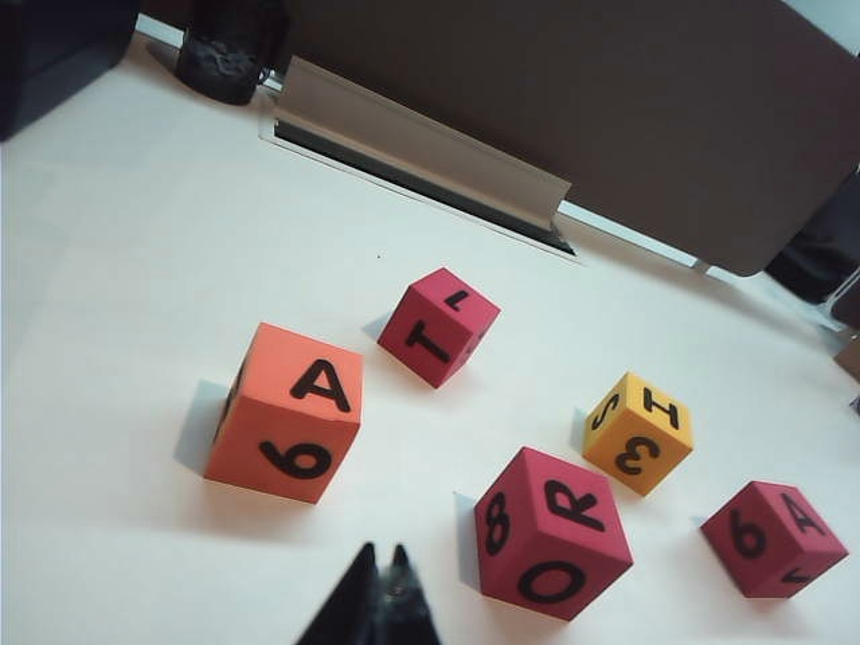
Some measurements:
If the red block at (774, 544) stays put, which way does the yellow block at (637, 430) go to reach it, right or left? right
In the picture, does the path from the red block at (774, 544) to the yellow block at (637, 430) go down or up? up
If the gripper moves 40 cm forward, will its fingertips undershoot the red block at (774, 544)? nope
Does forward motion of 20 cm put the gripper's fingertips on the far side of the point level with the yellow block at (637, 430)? nope
